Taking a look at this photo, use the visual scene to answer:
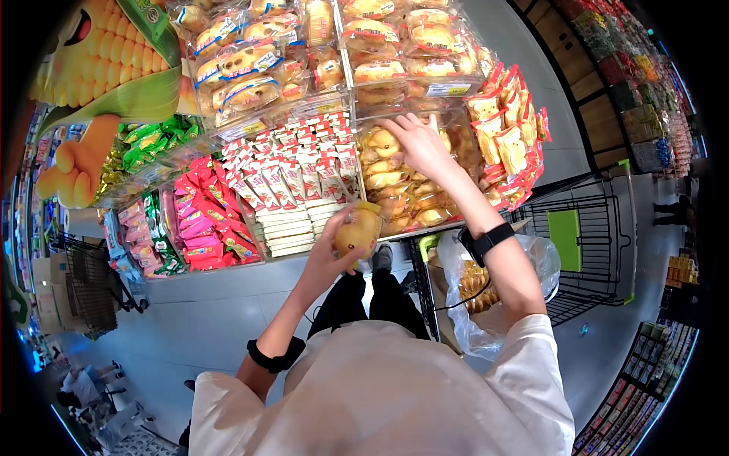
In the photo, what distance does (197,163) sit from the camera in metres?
0.364

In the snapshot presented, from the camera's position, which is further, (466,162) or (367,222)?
(466,162)

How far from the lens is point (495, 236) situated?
268 millimetres

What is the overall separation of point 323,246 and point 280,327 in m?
0.140

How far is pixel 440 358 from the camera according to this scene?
0.865 feet

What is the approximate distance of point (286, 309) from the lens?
0.318 metres

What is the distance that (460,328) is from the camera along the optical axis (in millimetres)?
525

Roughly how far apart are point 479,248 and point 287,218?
36.2cm

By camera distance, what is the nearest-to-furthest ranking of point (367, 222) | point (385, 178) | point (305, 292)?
point (305, 292)
point (367, 222)
point (385, 178)

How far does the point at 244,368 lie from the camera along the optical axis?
292 mm

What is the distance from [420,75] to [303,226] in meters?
0.366

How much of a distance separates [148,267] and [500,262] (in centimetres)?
81.9

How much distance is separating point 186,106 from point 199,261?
36.8cm

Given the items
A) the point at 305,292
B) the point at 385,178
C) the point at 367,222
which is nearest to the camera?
the point at 305,292

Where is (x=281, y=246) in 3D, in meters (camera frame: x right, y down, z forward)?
(-0.170, 0.038, 0.497)

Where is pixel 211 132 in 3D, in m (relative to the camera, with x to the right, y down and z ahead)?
(-0.238, -0.156, 0.299)

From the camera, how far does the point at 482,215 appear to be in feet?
0.940

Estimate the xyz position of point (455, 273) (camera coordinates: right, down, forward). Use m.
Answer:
(0.235, 0.107, 0.527)

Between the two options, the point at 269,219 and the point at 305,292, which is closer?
the point at 305,292

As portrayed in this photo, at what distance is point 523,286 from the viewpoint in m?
0.236

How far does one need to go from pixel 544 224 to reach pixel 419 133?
3.124 ft

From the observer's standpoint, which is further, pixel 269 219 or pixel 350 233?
pixel 269 219

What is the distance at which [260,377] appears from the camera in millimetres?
296
